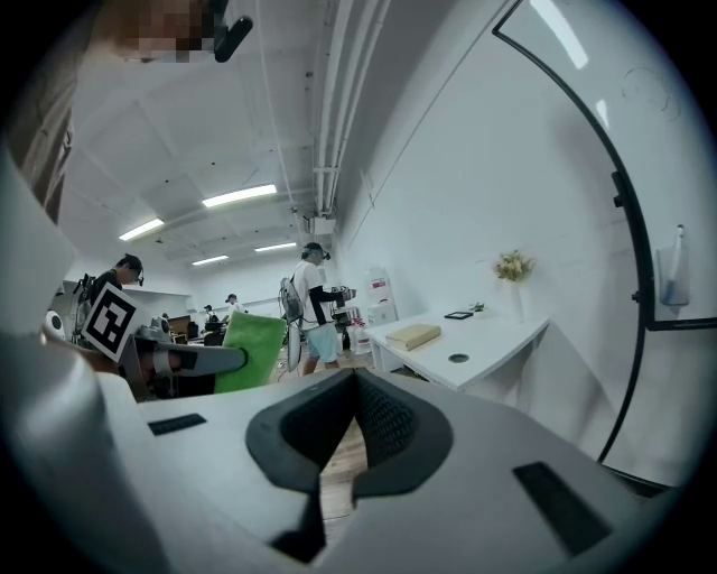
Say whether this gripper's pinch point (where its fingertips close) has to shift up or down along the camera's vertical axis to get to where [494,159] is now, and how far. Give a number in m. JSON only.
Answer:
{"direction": "up", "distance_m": 0.664}

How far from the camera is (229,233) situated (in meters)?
4.462

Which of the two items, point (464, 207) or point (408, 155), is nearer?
point (464, 207)

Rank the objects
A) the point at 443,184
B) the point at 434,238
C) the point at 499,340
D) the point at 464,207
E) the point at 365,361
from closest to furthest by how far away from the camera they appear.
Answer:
the point at 499,340 → the point at 464,207 → the point at 443,184 → the point at 434,238 → the point at 365,361

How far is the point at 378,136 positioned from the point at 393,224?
1148 mm

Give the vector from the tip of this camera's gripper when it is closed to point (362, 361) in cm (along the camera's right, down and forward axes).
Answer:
(8.4, 128.1, 252.6)

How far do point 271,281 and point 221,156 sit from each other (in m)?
4.074

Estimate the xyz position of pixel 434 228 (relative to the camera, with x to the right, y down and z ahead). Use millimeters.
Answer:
(584, -404, 1196)

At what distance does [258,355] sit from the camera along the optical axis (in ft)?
0.594

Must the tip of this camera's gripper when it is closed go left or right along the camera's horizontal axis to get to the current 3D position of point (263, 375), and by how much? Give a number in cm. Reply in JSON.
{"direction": "left", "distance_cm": 11.1}

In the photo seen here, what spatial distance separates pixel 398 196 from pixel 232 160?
3.097 m

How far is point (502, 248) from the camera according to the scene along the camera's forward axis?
696mm

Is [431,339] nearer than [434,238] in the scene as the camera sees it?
Yes

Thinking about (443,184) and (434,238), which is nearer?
(443,184)

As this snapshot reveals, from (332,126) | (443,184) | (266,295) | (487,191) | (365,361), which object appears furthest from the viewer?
(266,295)

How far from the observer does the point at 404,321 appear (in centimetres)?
124.4

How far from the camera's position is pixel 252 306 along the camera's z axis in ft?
16.879

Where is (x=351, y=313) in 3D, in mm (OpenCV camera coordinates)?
(-187, 928, 4773)

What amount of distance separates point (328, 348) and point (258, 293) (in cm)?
484.9

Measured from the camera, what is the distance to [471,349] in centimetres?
53.9

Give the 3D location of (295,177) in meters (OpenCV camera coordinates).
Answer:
(-1.377, -2.276, 3.260)

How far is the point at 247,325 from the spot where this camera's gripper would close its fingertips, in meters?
0.153

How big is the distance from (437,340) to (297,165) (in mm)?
3785

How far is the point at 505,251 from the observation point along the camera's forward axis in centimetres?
68.0

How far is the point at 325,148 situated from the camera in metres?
1.790

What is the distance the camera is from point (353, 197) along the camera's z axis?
307.5 cm

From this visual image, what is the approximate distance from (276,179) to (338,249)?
268.8 cm
